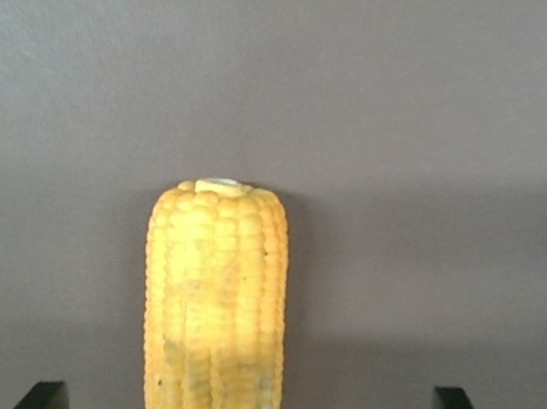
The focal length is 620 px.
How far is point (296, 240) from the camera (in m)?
0.246
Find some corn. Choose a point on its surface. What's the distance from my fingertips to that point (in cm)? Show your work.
Where the fingertips would meet: pixel (256, 401), depth ≈ 16.4 cm
Corn: pixel (216, 237), depth ≈ 20.6 cm
Forward = object depth − fingertip depth = 20.6 − 16.4 = 4.2 cm
Right of the fingertips ≈ -1.6 cm
Down from the fingertips ≈ -4.0 cm
Total distance = √(forward² + right² + down²) = √(4.2² + (-1.6)² + (-4.0)²) = 6.0 cm
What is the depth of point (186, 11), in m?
0.238
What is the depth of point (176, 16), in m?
0.238
